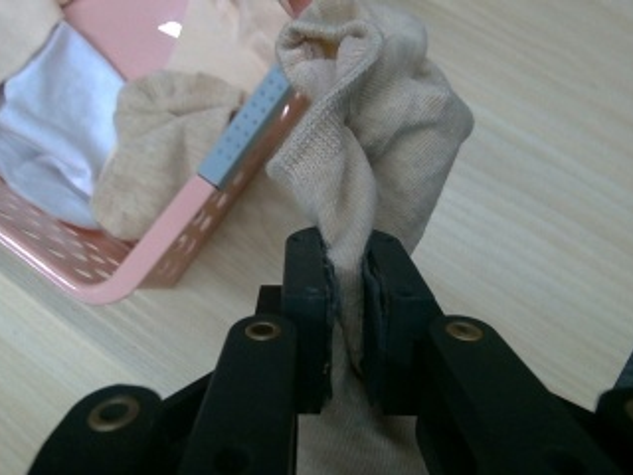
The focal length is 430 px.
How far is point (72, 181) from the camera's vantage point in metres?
0.24

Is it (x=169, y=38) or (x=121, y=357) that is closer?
(x=121, y=357)

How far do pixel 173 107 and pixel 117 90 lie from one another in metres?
0.04

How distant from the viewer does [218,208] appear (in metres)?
0.23

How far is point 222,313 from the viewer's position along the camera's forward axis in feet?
0.79

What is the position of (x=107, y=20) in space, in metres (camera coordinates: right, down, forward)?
(-0.135, -0.140, 0.271)

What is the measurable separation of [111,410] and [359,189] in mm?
63

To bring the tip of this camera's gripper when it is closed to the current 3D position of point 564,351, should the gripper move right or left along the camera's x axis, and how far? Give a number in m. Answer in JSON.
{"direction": "right", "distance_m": 0.129}

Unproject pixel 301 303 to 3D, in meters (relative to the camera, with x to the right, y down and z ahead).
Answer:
(-0.003, 0.012, 0.077)

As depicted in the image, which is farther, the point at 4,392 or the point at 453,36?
the point at 453,36

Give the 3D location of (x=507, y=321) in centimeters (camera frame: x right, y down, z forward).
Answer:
(10.4, 4.6, 23.8)

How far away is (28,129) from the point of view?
218 mm

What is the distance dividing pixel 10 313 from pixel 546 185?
12.57 inches

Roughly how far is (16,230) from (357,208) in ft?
0.51

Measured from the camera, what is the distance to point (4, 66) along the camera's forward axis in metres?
0.24

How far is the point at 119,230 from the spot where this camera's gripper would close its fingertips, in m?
0.14

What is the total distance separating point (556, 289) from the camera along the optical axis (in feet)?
0.79

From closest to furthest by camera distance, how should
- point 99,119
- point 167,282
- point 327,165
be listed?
point 327,165, point 167,282, point 99,119

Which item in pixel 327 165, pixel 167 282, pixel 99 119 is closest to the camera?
pixel 327 165

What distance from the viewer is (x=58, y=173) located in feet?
0.81

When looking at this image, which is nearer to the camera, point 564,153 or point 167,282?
point 167,282

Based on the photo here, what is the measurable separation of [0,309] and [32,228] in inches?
3.51

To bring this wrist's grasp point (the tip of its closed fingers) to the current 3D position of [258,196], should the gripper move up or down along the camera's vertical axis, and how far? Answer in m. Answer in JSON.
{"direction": "up", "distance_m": 0.030}

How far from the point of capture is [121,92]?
24.7cm

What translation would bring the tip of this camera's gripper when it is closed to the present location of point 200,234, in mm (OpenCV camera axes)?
(-67, -8, 116)

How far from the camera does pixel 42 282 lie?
9.64 inches

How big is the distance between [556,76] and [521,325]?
152 millimetres
